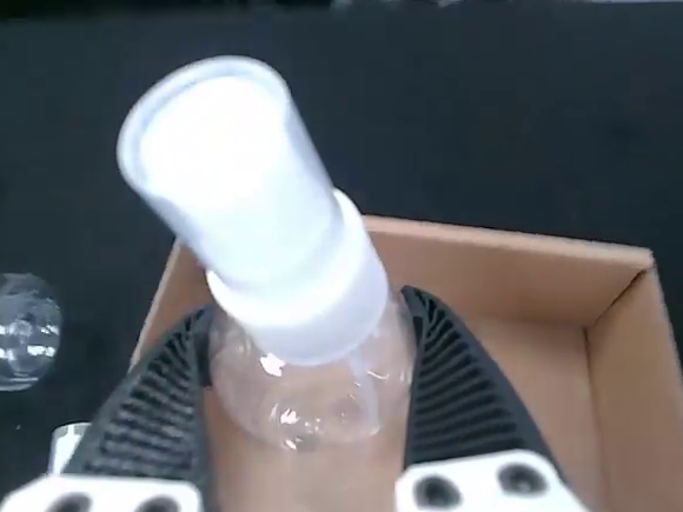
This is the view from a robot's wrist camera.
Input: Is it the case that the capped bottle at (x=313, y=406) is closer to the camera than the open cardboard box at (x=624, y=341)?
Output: yes
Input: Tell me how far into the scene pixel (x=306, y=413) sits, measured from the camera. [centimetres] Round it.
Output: 11cm
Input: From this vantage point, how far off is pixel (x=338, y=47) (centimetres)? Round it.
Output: 30cm
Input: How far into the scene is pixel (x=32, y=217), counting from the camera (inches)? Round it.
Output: 9in
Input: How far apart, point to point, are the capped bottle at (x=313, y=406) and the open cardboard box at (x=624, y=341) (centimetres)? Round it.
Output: 12cm
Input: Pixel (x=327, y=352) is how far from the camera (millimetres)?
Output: 96mm
